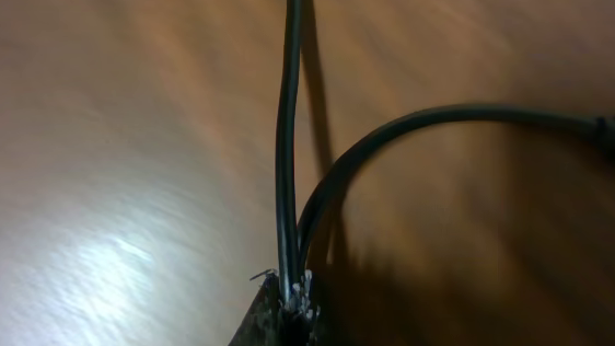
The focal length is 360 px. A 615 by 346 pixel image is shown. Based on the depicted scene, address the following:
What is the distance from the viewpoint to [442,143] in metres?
0.101

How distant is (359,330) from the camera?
0.311 ft

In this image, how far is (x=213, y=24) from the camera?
4.17 inches

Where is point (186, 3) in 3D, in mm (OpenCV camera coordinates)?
(-37, -52, 107)

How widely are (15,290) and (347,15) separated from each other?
0.126 meters

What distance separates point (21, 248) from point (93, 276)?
0.079ft

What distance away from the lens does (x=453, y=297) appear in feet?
0.315

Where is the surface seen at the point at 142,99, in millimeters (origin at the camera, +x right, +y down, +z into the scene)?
(-49, -22, 103)

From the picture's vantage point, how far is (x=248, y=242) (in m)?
0.098

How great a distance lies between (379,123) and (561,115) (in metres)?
0.049

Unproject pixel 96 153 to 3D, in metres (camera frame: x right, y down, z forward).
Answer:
(-0.062, -0.006, 0.101)

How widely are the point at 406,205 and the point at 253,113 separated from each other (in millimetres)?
50

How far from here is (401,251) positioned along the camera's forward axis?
9.7cm

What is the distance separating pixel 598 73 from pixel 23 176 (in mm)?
168

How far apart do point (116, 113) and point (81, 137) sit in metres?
0.013

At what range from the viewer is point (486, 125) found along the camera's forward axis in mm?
102

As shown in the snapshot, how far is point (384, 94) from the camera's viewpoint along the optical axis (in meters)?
0.103

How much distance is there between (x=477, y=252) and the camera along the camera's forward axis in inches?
3.83
